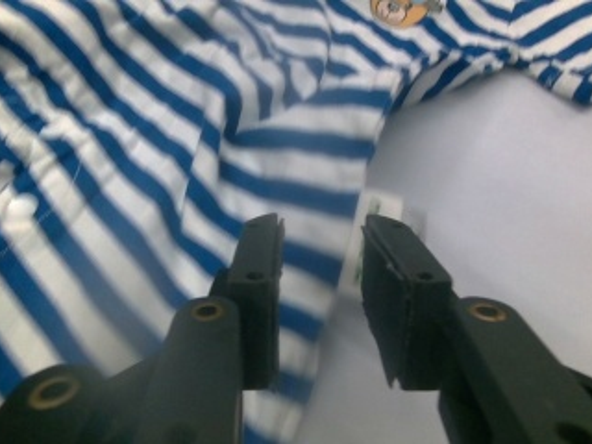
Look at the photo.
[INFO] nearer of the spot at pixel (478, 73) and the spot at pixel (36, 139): The spot at pixel (36, 139)
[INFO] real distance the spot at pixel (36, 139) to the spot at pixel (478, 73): 198 millimetres
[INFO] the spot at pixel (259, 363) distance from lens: 72 millimetres
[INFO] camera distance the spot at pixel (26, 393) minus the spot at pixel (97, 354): -61 millimetres
